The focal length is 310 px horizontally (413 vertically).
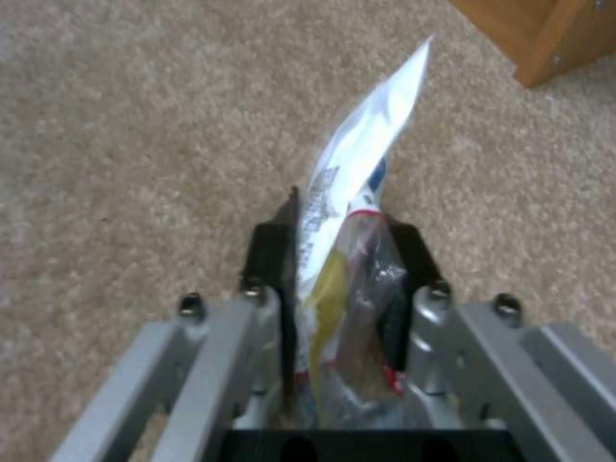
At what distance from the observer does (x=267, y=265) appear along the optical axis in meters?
0.096

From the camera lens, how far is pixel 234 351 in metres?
0.066

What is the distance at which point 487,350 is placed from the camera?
0.064 m

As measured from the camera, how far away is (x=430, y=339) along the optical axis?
8.4 cm

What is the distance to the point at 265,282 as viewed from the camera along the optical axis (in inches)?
3.57

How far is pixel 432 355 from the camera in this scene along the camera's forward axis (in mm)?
85

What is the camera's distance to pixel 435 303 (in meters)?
0.084
